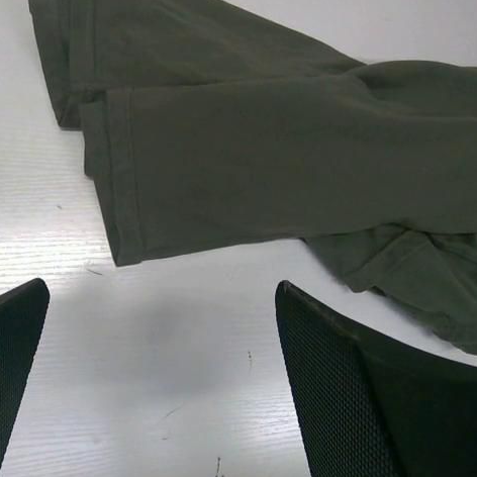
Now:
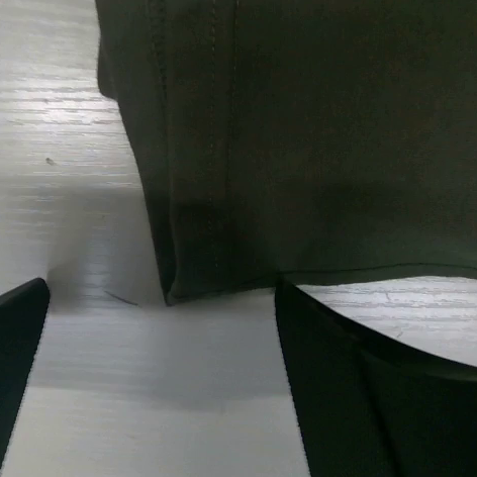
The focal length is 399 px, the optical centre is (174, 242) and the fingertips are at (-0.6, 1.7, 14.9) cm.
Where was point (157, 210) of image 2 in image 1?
[109, 220]
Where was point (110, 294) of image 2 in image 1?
[88, 270]
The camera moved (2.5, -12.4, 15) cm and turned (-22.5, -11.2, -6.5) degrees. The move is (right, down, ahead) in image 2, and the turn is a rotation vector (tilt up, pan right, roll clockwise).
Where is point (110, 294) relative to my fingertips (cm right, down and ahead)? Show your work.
Same point in image 1: (88, 270)
Lens distortion: small
Corrected for the turn = (88, 270) rotated by (22.5, 11.2, 6.5) degrees = (172, 104)
Parallax in y = 104 − 294 = -190 px
Pixels from centre = 104 − 242 = -138 px
Depth = (focal length × move down − pixels from centre × move ahead) / parallax = (399 × (-12.4) − (-138) × 15) / (-190) = (-4947.6 − (-2070)) / (-190) = -2877.6 / (-190) = 15.1 cm
Right of the camera = (x − centre x) × depth / focal length = (110 − 174) × 15.1 / 399 = -2.4 cm
Down from the camera = (y − centre y) × depth / focal length = (294 − 242) × 15.1 / 399 = 2.0 cm
Offset = (right, down, depth) − fingertips = (-2.4, 2.0, 15.1) − (-0.6, 1.7, 14.9) = (-1.8, 0.3, 0.2) cm
Would closing now pinch that exact spot? yes
